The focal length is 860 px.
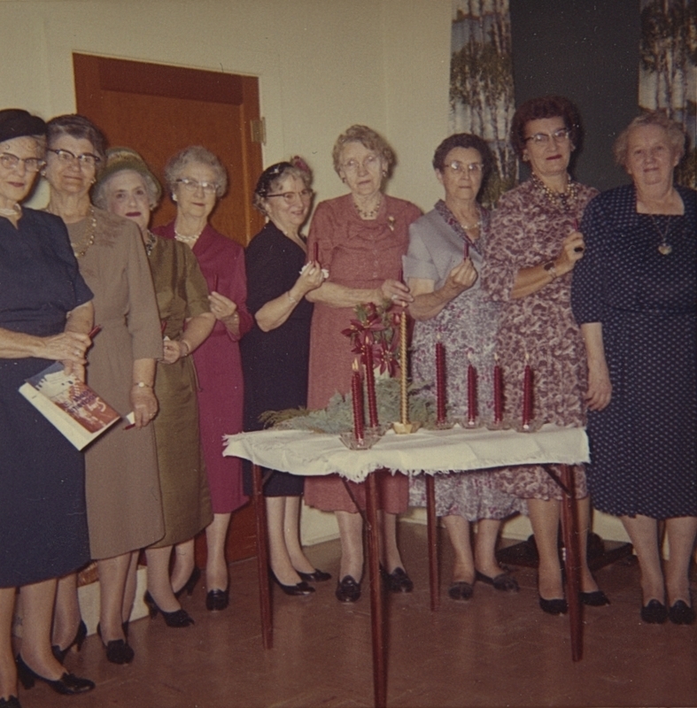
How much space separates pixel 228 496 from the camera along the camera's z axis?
3414 millimetres

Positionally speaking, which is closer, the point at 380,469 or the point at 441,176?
the point at 380,469

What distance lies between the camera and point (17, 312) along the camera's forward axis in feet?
8.11

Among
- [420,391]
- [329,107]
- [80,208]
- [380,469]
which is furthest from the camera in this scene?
[329,107]

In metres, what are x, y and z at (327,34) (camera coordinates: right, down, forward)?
(-0.11, -1.69, 4.53)

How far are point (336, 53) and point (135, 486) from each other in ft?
9.13

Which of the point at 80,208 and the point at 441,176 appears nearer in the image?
the point at 80,208

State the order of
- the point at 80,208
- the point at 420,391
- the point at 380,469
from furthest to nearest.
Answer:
the point at 420,391, the point at 80,208, the point at 380,469

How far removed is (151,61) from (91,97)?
0.36 meters

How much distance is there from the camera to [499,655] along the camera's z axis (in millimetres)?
2783

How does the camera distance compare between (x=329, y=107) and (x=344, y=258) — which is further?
(x=329, y=107)

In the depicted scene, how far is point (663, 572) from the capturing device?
3555 mm

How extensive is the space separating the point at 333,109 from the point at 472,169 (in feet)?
5.08

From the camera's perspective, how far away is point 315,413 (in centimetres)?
269

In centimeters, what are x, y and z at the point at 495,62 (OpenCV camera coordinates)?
(70, -139, 409)

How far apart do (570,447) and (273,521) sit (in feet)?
4.88

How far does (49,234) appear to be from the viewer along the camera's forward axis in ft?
8.53

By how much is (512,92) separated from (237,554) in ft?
8.47

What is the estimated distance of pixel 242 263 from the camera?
11.6 feet

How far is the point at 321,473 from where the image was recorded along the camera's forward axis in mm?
2314

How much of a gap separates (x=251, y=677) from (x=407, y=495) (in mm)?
1035

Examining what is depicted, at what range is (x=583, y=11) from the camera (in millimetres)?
3961

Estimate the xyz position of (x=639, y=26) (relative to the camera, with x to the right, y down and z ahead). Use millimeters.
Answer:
(1284, -1442, 3771)
